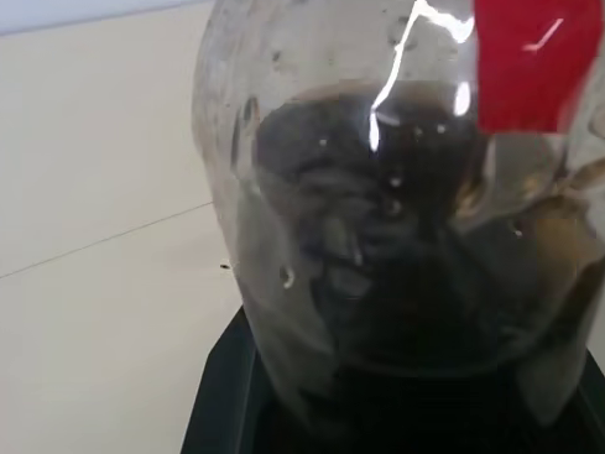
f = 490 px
* **closer: the spot at [36, 270] or the spot at [243, 358]:** the spot at [243, 358]
* **depth to the spot at [157, 244]:** 21 cm
* **real distance the spot at [207, 391] to the spot at [36, 270]:** 16 cm
* **the spot at [275, 403] distance from viewpoint:** 6 cm
* **distance from camera to the spot at [595, 398]:** 6 cm
* **the spot at [207, 391] camera range:** 7 cm
* **distance from camera to the spot at [231, 349]:** 7 cm
